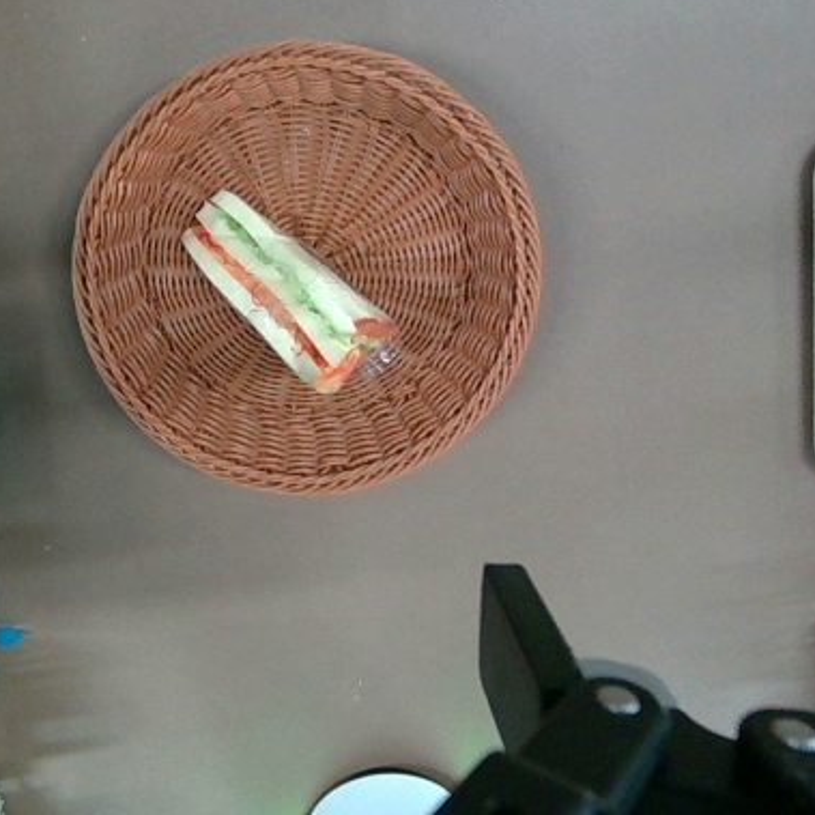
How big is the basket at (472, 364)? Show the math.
Physical size: about 29.1 cm
Opposite edges: (72, 267), (540, 267)
Size in pixels = 540 - 72 = 468 px
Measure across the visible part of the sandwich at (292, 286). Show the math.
Physical size: about 5.3 cm
Opposite edges: (258, 329), (315, 259)
Size in pixels = sqrt((315 - 258)^2 + (329 - 259)^2) = 90 px
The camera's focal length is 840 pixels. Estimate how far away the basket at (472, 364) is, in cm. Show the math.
Distance = focal length * physical size / size in pixels = 840 * 29.1 / 468 = 52.2 cm
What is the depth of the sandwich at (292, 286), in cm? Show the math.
Distance = focal length * physical size / size in pixels = 840 * 5.3 / 90 = 49.5 cm
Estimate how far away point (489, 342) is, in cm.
54.3
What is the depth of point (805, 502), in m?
0.628
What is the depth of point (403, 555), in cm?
64.4
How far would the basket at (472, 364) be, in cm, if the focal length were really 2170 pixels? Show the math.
Distance = focal length * physical size / size in pixels = 2170 * 29.1 / 468 = 134.9 cm
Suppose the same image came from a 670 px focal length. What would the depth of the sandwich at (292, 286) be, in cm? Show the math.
Distance = focal length * physical size / size in pixels = 670 * 5.3 / 90 = 39.5 cm
